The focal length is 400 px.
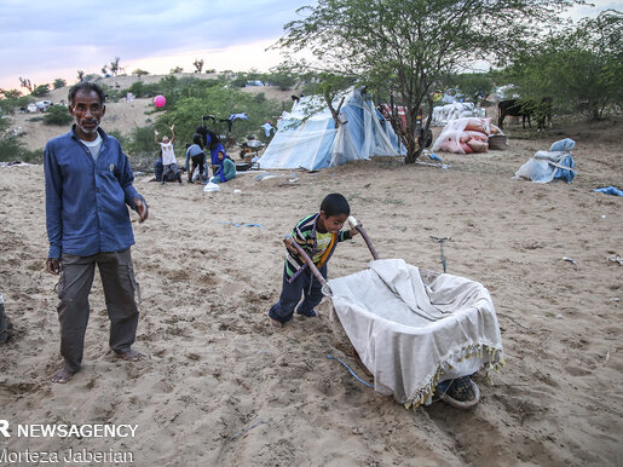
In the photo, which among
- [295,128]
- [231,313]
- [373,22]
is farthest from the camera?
[295,128]

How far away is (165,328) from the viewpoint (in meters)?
3.04

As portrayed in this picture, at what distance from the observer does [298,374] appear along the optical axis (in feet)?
8.45

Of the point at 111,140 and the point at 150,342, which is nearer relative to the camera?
the point at 111,140

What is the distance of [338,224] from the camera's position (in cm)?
274

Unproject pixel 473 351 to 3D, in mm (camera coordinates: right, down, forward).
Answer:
(846, 619, 2174)

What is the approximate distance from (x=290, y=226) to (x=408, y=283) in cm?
335

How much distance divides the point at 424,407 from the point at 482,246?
10.7 feet

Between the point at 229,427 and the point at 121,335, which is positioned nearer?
the point at 229,427

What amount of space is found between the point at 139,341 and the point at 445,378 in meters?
2.06

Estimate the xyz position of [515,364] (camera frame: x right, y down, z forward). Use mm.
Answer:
(1346, 868, 2755)

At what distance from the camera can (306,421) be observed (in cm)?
216

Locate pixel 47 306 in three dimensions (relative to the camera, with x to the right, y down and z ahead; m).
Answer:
(-2.21, 0.61, 3.25)

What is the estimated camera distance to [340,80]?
371 inches

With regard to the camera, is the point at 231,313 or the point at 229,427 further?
the point at 231,313

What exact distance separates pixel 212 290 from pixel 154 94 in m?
33.8

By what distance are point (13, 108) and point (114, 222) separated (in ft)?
121

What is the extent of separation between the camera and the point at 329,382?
2.51 metres

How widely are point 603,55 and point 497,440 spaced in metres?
16.6

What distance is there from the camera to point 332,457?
1.93m

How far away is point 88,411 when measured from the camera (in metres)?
2.11

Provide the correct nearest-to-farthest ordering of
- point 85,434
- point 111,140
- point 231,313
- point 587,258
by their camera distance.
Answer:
point 85,434 → point 111,140 → point 231,313 → point 587,258

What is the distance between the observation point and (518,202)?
6.99 m
